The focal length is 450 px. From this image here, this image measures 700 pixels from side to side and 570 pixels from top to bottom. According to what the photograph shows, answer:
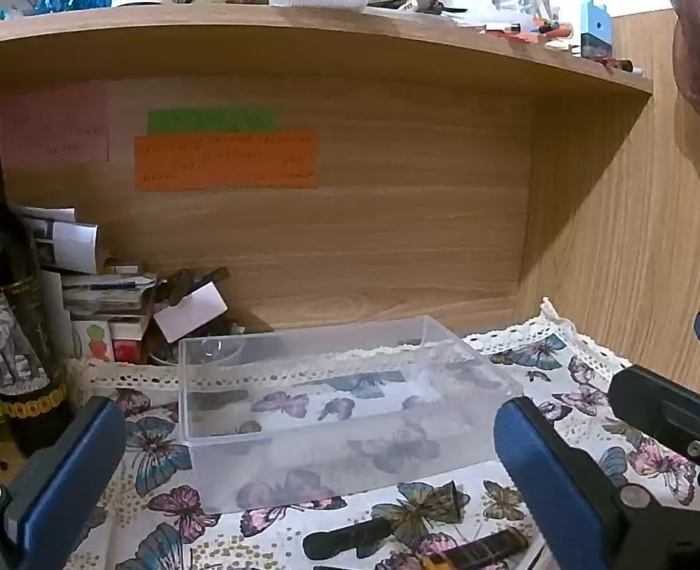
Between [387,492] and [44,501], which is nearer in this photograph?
[44,501]

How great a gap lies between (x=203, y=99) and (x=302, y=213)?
0.175 meters

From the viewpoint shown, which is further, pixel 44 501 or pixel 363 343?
pixel 363 343

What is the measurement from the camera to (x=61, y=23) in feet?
0.647

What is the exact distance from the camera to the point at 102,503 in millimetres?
266

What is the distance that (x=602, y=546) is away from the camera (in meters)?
0.059

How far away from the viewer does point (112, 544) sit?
0.753 feet

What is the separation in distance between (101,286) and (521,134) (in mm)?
563

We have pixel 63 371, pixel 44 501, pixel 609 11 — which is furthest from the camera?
pixel 609 11

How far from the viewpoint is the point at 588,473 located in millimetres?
76

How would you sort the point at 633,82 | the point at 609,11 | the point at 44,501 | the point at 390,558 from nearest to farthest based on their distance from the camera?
the point at 44,501 < the point at 390,558 < the point at 633,82 < the point at 609,11

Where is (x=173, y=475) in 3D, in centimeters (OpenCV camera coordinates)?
(-13.6, 15.1, 30.5)

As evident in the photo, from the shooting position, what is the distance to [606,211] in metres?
0.468

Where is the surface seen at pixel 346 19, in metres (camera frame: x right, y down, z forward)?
(0.001, -0.176, 0.259)

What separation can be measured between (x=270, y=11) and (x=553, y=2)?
45.2 cm

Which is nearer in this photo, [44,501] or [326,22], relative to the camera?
[44,501]

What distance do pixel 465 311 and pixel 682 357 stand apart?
32.3cm

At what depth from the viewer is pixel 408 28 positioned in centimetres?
27.3

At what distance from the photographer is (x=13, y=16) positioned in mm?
211

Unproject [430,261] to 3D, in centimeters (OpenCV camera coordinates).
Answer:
(10.9, -3.1, 58.9)

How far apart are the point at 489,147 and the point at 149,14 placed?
0.469 m

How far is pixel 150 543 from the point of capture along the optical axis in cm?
23.7

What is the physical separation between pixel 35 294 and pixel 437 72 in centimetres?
42.8
